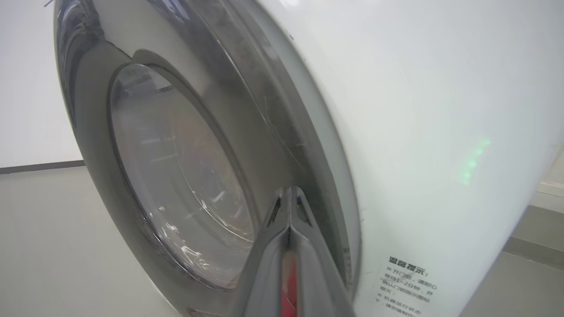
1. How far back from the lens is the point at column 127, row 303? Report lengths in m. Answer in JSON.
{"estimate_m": 0.584}
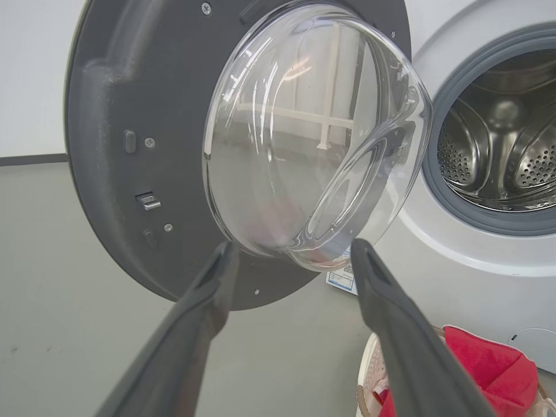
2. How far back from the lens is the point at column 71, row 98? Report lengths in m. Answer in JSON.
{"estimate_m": 0.180}
